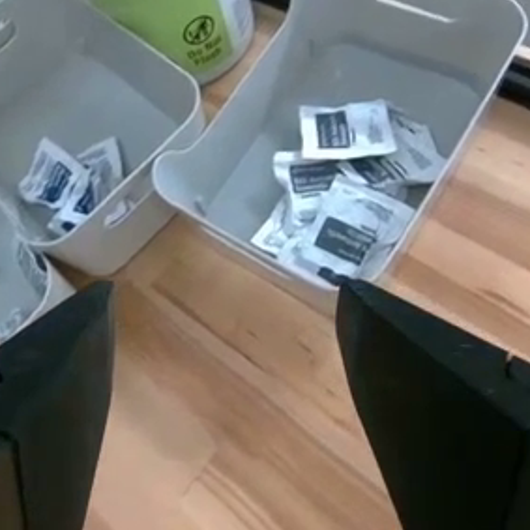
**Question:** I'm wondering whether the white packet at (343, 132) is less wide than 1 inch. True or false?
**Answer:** False

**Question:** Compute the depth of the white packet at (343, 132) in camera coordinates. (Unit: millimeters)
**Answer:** 386

